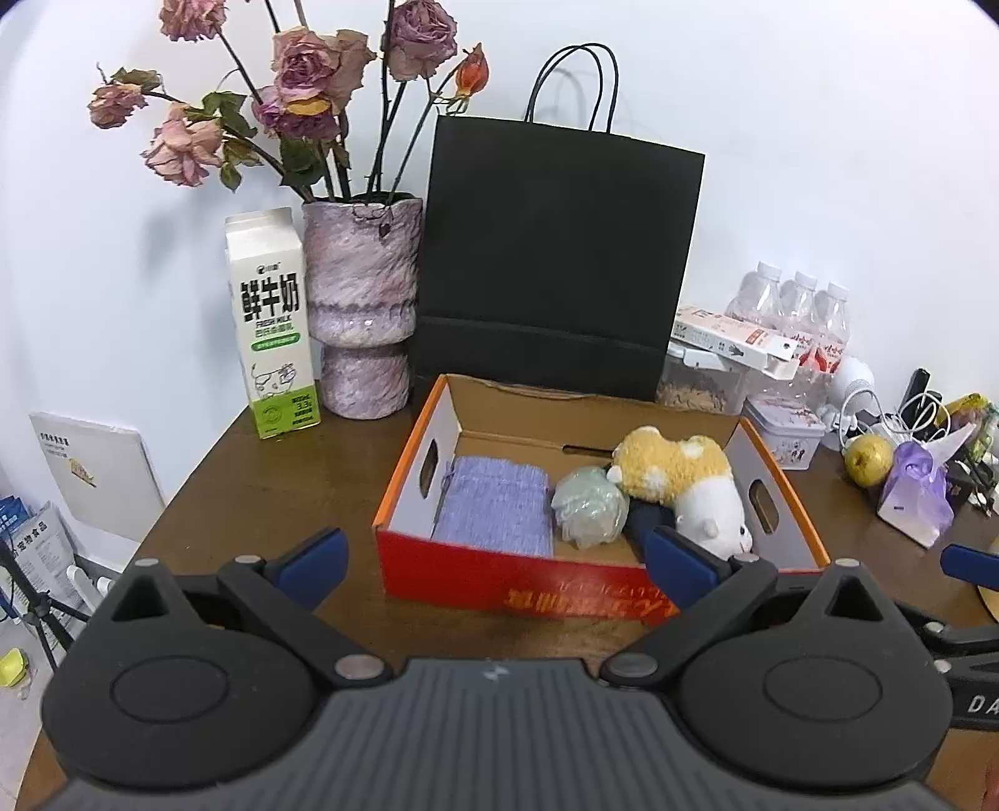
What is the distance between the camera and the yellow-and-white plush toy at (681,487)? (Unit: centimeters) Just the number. 34.4
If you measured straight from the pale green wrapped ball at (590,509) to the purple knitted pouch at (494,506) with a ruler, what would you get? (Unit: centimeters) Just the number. 8.8
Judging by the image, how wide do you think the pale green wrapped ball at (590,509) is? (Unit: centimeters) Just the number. 6.1
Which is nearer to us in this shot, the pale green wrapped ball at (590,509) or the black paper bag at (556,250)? pale green wrapped ball
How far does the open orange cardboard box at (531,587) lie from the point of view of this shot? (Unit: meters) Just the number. 0.282
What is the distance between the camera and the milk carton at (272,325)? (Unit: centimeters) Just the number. 40.6
